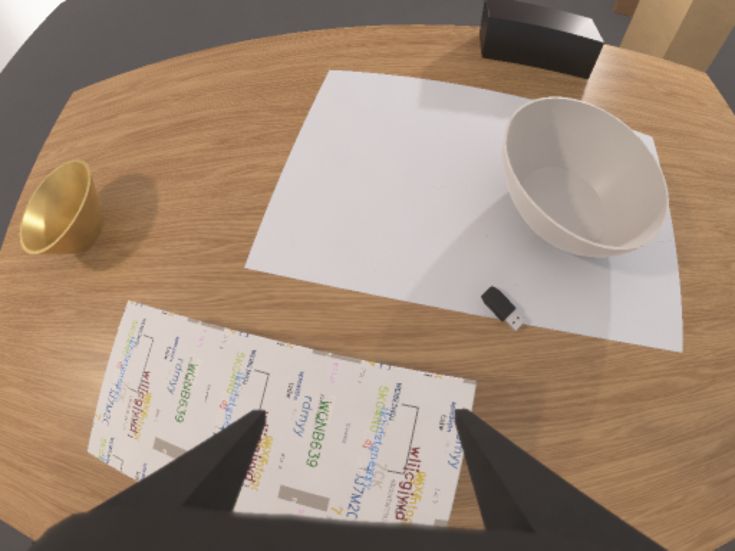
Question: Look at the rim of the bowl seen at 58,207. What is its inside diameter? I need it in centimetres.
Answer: 11 cm

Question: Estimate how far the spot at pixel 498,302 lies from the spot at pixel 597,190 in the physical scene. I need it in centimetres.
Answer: 16 cm

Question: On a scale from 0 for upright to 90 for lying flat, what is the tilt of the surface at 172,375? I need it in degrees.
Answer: 90 deg

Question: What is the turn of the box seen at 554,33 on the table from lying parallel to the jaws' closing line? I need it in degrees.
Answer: 9 deg

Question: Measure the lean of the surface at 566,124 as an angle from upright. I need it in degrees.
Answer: 22 deg

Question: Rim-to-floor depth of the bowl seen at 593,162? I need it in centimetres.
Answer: 6 cm

